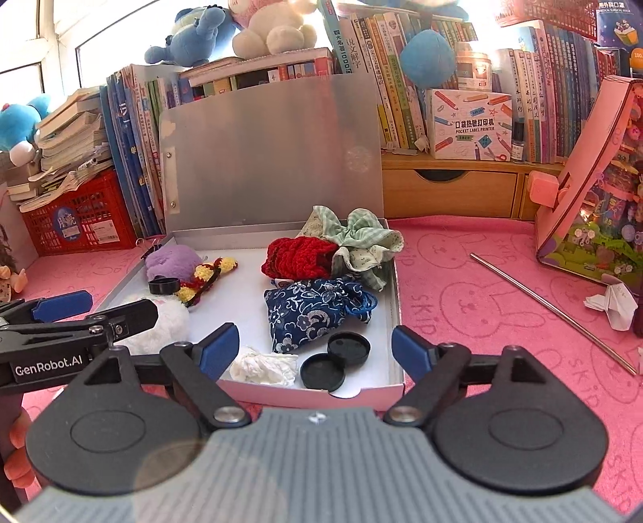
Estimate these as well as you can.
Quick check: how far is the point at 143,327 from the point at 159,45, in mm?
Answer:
about 453 millimetres
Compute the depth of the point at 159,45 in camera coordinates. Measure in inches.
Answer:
about 13.5 inches
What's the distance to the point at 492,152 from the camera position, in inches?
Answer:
about 13.4 inches
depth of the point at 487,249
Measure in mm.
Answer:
about 327 millimetres
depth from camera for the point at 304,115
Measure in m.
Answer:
about 0.345 metres
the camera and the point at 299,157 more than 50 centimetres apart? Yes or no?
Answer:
no
